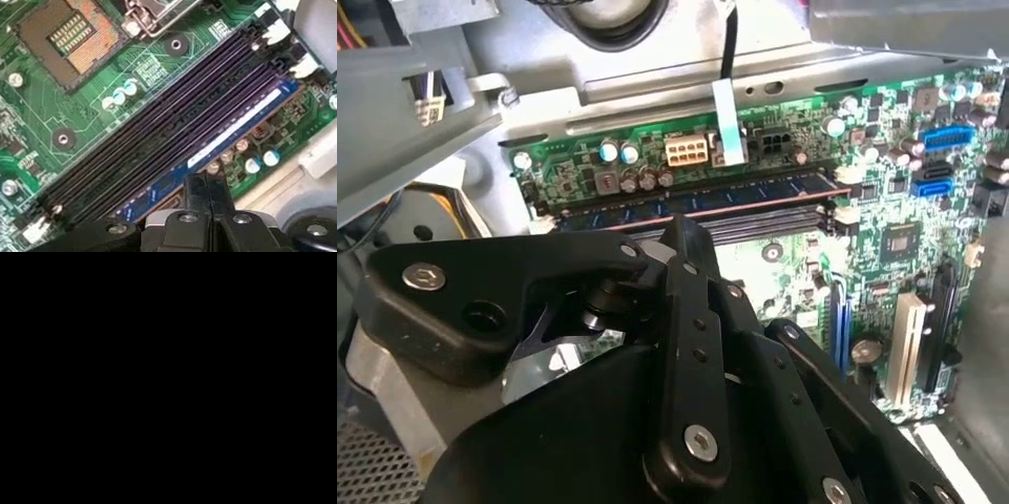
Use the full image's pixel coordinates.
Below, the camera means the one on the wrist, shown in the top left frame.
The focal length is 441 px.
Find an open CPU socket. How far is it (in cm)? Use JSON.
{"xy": [71, 30], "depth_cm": 21.7}
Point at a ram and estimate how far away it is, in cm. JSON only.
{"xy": [232, 132], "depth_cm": 19.5}
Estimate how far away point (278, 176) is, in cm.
23.6
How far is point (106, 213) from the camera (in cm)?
22.1
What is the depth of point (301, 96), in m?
0.221
